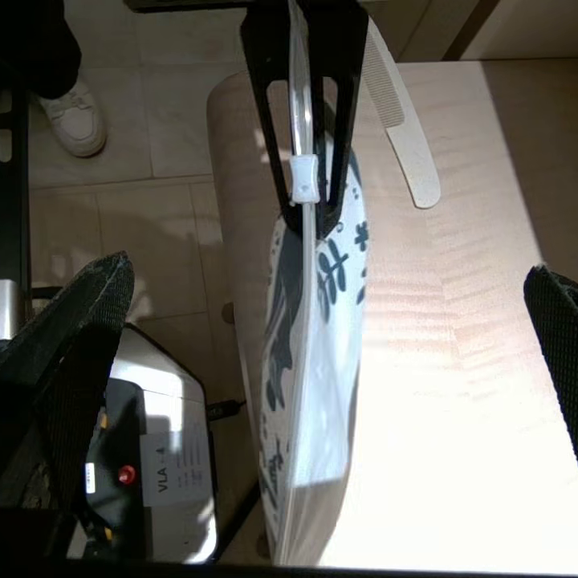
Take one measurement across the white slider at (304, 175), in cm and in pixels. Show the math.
Actual span ≈ 1.3 cm
Opposite edges: (303, 154), (306, 203)
Span in pixels = sqrt((306 - 303)^2 + (203 - 154)^2) = 49 px
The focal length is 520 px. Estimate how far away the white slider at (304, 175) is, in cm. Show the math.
Distance = focal length * actual span / span in pixels = 520 * 1.3 / 49 = 13.8 cm
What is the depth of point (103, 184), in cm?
115.1
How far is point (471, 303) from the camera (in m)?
0.35
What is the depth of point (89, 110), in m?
1.15
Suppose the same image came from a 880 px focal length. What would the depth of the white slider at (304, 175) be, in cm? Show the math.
Distance = focal length * actual span / span in pixels = 880 * 1.3 / 49 = 23.3 cm
